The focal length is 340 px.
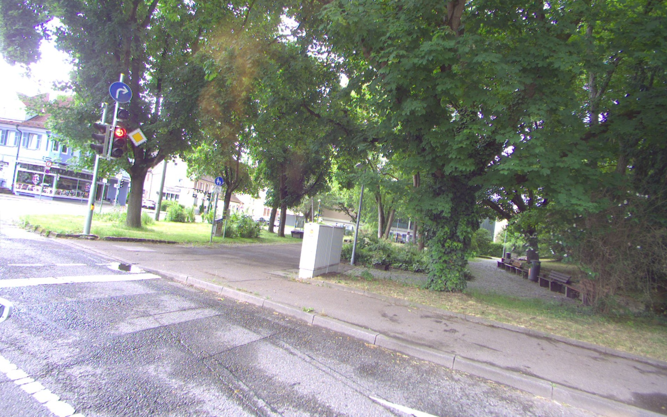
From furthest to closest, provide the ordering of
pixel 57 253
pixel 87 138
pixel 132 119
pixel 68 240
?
pixel 132 119, pixel 87 138, pixel 68 240, pixel 57 253

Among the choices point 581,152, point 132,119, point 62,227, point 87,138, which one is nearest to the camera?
point 581,152

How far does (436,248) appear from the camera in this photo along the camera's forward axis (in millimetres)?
8300

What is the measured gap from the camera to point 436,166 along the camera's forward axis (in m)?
7.26

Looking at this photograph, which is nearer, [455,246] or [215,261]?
[455,246]

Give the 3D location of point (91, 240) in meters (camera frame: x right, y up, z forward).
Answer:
(-7.43, -0.66, 10.45)

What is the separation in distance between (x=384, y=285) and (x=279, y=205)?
2007 centimetres

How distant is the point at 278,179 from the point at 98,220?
1237 cm

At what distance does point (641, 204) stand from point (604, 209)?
1272 mm

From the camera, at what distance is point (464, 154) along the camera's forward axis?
20.3 ft

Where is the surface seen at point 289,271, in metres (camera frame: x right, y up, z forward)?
(-1.32, -1.49, 9.95)

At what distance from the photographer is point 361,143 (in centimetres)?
942

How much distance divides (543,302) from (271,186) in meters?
25.9

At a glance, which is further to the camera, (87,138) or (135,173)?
(135,173)

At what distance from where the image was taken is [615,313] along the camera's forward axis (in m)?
8.43

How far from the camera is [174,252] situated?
422 inches

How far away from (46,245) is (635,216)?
13.5 m

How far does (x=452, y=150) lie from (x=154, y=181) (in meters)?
62.4

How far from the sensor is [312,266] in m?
8.34

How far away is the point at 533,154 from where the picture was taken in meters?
6.06

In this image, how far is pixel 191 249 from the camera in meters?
12.4

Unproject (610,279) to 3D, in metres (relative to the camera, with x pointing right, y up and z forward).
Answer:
(6.27, -1.35, 7.81)

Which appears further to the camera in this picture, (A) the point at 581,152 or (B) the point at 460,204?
(B) the point at 460,204
